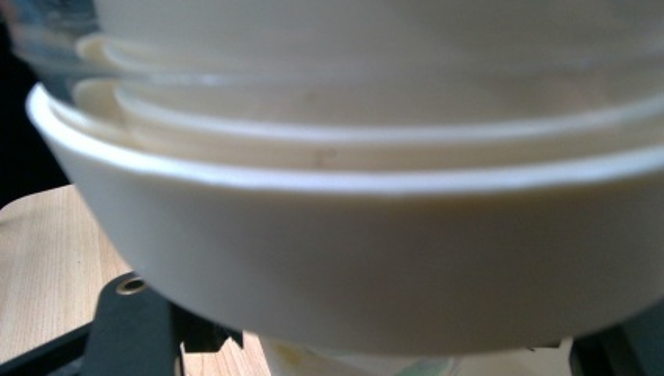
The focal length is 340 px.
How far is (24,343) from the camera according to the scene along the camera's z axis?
0.221 m

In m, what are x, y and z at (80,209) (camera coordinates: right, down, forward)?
(-0.258, 0.022, 0.347)

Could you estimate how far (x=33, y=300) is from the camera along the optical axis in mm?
251

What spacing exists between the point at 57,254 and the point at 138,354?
313 mm

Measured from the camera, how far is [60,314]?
239 millimetres

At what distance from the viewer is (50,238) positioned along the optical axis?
1.017 feet

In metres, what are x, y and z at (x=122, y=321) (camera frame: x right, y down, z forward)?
(-0.040, 0.025, 0.064)

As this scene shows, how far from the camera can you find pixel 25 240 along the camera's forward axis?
31.0cm

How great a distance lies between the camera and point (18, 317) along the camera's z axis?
238 millimetres

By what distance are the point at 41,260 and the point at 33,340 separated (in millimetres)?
91

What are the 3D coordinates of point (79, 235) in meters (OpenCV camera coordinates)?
(-0.234, 0.045, 0.313)

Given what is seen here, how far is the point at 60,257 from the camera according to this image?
28.8cm

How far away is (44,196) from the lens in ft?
1.222

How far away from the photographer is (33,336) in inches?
8.85
